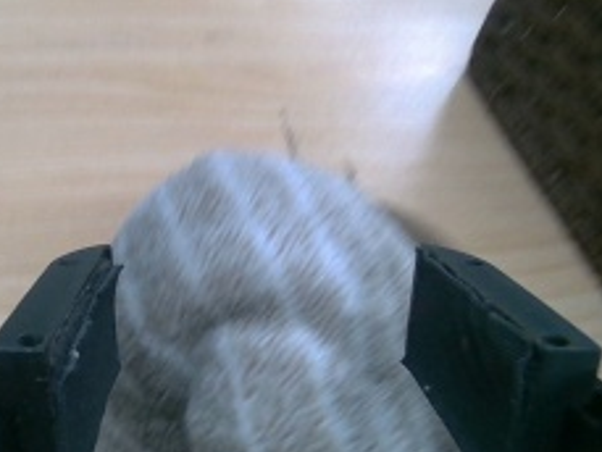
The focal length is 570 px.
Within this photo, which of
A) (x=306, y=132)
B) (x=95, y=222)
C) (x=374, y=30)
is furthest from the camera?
(x=374, y=30)

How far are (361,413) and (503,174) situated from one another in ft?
0.513

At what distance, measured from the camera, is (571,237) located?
23.0cm

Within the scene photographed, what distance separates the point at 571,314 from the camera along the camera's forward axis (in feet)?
0.684

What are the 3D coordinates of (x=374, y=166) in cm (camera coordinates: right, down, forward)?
(2.8, -2.3, 23.4)

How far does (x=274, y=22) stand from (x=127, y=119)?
0.323 ft

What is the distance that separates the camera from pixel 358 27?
0.291 meters

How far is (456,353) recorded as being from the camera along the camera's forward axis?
90 mm

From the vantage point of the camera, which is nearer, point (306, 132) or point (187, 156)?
point (187, 156)

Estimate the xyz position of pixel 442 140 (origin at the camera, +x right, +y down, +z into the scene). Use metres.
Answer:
(0.057, -0.035, 0.251)

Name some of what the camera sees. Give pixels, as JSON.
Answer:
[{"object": "cloth", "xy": [264, 266]}]

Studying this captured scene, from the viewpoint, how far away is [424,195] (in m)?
0.229

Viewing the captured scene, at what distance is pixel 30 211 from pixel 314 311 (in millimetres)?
114

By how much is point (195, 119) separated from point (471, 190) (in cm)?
11.2

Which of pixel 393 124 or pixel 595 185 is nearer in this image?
pixel 595 185

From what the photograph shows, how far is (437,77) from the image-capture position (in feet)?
0.912

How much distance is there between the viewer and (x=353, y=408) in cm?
11.8

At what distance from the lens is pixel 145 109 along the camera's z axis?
0.229m
